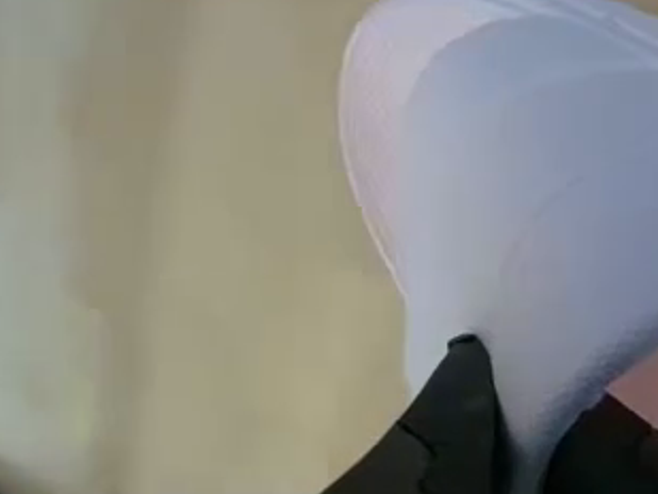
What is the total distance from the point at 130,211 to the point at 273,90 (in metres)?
0.086

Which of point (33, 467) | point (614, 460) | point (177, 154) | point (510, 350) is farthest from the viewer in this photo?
point (33, 467)

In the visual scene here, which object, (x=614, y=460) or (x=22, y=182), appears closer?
(x=614, y=460)

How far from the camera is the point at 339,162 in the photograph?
22.0cm

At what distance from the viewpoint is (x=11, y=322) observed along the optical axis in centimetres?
34.4

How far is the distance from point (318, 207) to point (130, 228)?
0.292ft

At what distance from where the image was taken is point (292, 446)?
268 millimetres

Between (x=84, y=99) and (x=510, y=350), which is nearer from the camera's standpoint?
(x=510, y=350)

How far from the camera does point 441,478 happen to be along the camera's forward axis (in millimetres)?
63

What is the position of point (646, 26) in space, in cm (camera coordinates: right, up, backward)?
(7.5, 5.3, -15.4)

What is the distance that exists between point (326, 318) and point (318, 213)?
0.122 ft

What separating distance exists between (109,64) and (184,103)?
0.117ft

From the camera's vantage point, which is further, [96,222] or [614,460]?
[96,222]

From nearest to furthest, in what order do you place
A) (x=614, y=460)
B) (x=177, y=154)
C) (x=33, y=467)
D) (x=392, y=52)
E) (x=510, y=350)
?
1. (x=614, y=460)
2. (x=510, y=350)
3. (x=392, y=52)
4. (x=177, y=154)
5. (x=33, y=467)

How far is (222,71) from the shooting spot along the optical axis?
0.771 feet

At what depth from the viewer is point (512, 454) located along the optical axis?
82mm

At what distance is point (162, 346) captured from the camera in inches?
11.49

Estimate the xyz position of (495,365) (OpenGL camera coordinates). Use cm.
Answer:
(2.3, -1.6, -9.2)

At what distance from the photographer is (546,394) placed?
0.260ft

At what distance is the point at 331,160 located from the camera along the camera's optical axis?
0.221 meters

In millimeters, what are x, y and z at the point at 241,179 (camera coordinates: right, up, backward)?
(-29, 23, -244)

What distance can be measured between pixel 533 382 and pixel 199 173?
189 millimetres

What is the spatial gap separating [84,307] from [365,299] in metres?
0.141
